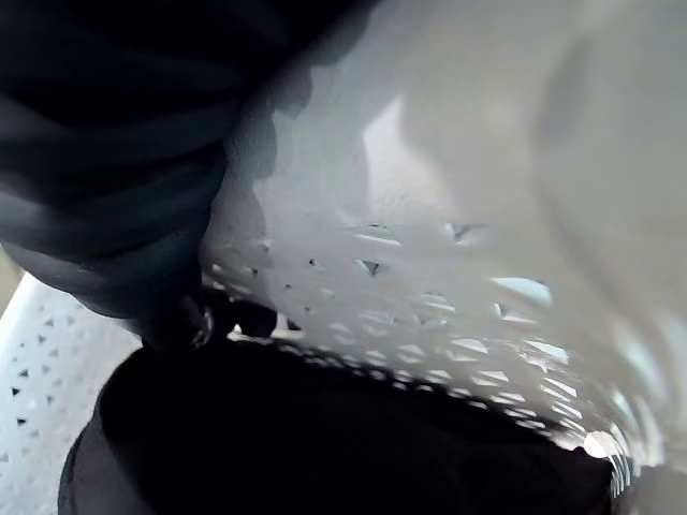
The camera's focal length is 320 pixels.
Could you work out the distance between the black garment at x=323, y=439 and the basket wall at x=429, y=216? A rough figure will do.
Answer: 110 mm.
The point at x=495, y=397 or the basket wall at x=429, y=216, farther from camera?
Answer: The point at x=495, y=397.
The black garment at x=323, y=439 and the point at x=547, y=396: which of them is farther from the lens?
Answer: The black garment at x=323, y=439.
